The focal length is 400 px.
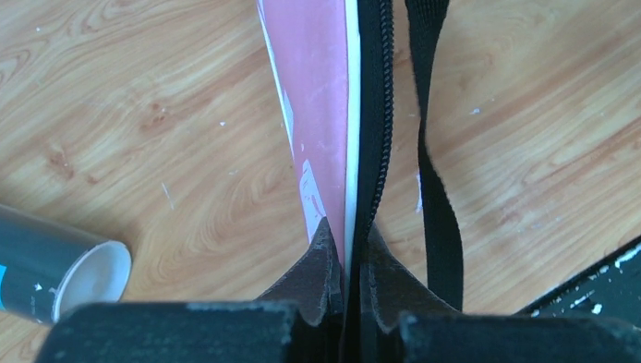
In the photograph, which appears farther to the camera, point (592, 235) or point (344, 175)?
point (592, 235)

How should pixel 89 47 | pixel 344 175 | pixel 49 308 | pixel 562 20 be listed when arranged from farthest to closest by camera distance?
pixel 89 47
pixel 562 20
pixel 49 308
pixel 344 175

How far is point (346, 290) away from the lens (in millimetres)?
92

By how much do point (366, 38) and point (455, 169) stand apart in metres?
0.212

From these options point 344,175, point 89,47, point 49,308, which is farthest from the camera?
point 89,47

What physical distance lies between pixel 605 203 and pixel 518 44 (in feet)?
0.433

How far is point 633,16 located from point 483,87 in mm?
122

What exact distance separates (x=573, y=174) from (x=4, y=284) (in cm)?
38.5

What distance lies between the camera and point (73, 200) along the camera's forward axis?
33.5 centimetres

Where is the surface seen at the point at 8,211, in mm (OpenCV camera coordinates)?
(-221, 21, 302)

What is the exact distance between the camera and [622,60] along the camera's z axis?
10.69 inches

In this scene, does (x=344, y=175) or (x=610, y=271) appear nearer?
(x=344, y=175)

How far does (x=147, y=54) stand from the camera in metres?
0.335

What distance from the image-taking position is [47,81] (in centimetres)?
34.8

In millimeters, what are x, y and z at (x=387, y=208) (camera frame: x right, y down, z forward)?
(50, 20, 292)

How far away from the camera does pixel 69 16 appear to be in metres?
0.350

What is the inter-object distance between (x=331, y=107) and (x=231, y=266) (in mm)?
229

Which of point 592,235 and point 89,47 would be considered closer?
point 592,235

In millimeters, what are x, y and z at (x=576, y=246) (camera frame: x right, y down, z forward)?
(182, 46, 267)

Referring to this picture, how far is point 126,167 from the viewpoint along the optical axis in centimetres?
33.0

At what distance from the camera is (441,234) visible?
0.284 metres

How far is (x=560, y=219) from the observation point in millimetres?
270

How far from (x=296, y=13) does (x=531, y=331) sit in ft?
0.428
